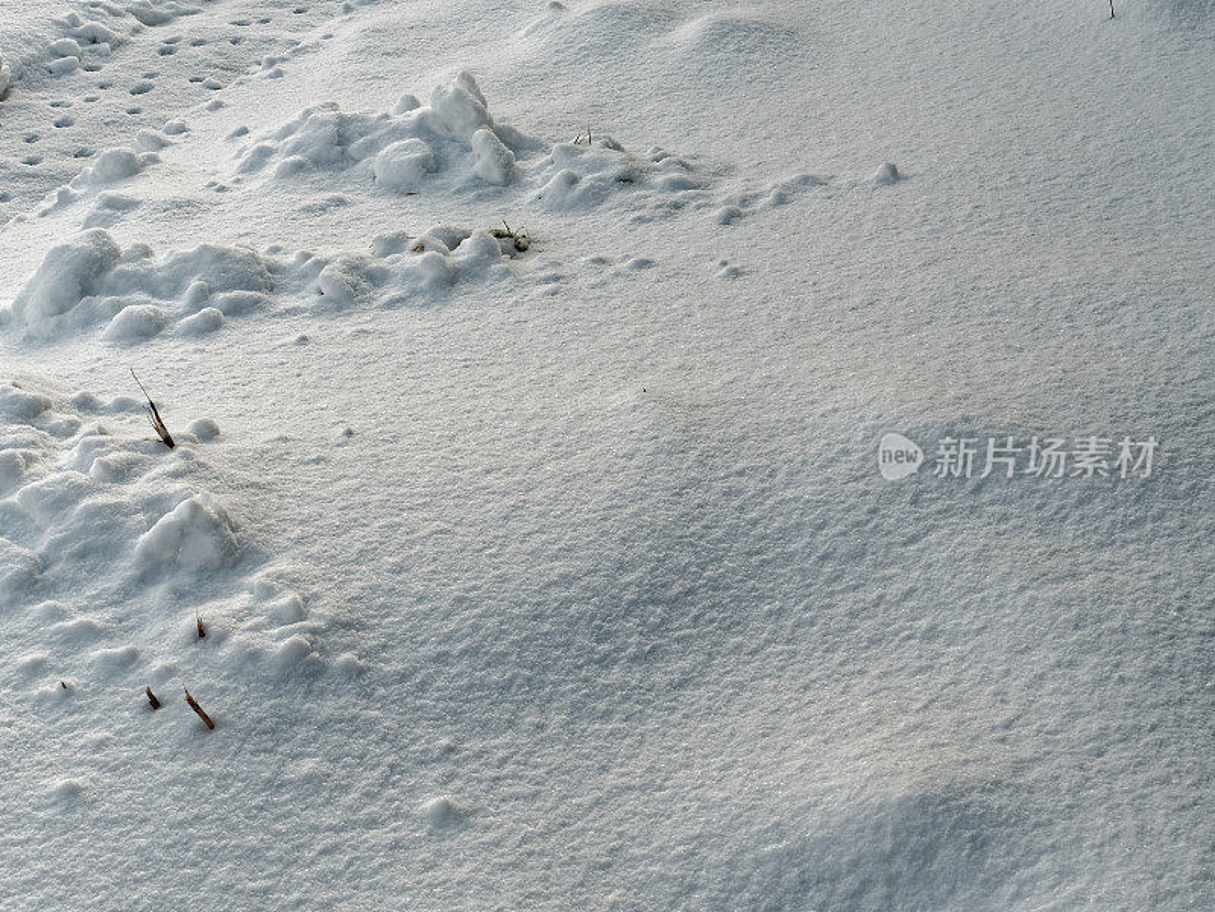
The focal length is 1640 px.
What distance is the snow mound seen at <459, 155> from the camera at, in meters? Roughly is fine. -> Looks like 4.21 m.
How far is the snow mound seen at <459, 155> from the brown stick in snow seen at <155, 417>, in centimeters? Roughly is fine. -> approx 134 cm
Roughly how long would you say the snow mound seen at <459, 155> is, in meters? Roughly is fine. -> 1.17 m or so.
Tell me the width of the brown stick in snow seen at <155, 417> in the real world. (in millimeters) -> 24 mm
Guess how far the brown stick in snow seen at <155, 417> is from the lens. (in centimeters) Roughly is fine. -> I'd estimate 317 cm.
